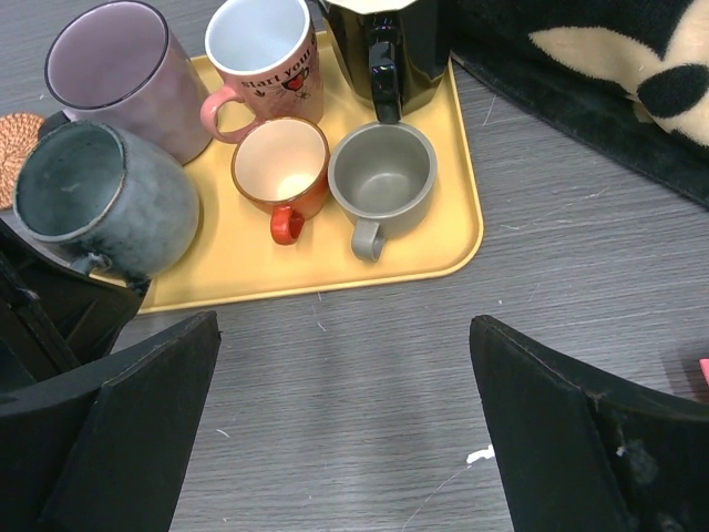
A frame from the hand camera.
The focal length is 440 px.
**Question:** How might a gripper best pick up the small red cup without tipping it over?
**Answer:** It should grasp the cup gently by its handle or rim and lift it straight up, keeping it level and clear of the neighbouring cups.

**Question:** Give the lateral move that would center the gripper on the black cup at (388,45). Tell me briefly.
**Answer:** It's 2.3 cm right.

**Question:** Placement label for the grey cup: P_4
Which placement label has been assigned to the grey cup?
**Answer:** P_4

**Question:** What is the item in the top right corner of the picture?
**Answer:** A dark, plush fabric with a cream-coloured pattern

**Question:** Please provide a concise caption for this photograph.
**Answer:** Several mugs and cups are gathered on and around a yellow tray on a grey wood-grain surface.

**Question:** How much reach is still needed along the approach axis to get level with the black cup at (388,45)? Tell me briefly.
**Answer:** I'd say 16.0 cm.

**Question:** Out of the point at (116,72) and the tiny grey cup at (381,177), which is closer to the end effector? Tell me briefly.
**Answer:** I'd say the tiny grey cup.

